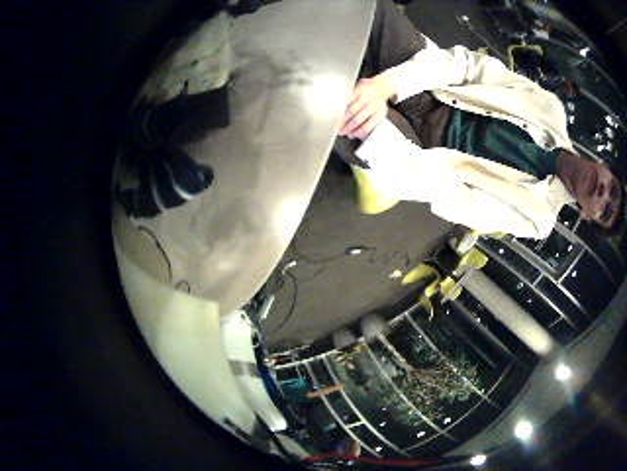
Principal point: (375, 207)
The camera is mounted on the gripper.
Depth reading at the point at (406, 246)?
Answer: 185.7 cm.
is the point at (336, 289) behind the point at (273, 138) depth-wise
Return a boolean.
Answer: True
Distance, the point at (339, 285) to the point at (336, 289)?
Answer: 7.4 cm.
What's the as-the-crow-flies distance from the point at (443, 201) to the point at (406, 75)?
Answer: 29.3 cm.
The point at (443, 201) and the point at (339, 285): which is further from the camera?
Answer: The point at (339, 285).
Could you estimate how far the point at (406, 75) is from the camera?
Answer: 24.5 cm.
The point at (449, 201) — depth?
Answer: 31.5 cm.
